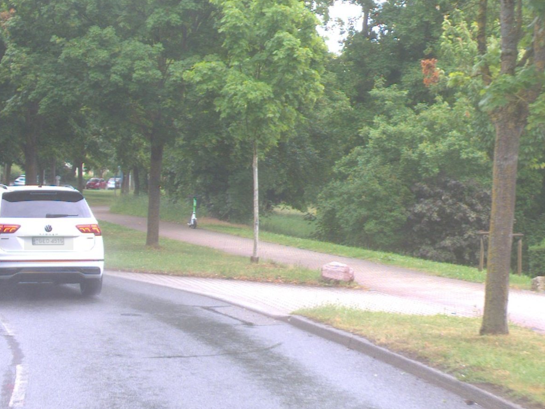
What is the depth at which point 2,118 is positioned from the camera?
44.9 metres

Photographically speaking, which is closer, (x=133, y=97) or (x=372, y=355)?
(x=372, y=355)

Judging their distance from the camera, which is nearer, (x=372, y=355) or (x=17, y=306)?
(x=372, y=355)

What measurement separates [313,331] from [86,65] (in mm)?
20481

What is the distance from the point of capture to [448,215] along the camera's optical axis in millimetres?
51818

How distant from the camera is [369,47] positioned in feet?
201

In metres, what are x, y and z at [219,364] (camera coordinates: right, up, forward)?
(-0.48, -1.44, 14.46)

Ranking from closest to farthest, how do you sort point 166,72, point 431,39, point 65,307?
point 65,307
point 166,72
point 431,39

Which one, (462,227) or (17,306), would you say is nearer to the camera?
(17,306)

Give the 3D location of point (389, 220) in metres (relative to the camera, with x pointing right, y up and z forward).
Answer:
(3.85, -0.53, 52.51)

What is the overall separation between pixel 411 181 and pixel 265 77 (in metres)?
21.9

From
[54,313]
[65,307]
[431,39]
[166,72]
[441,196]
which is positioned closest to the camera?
[54,313]

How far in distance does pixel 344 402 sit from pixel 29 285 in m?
11.2

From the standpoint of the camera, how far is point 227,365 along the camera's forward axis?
14446mm

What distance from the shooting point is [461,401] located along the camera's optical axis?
11900 mm

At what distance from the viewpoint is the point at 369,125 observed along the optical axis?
60.8 m

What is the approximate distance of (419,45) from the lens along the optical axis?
60.1 metres

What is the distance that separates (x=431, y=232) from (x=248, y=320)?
34572 millimetres

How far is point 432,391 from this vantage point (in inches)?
486

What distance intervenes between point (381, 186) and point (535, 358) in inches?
1520

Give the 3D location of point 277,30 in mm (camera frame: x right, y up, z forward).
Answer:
(103, 3410, 31542)

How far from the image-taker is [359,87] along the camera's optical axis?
60.8m

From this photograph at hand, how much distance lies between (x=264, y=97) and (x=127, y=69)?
184 inches
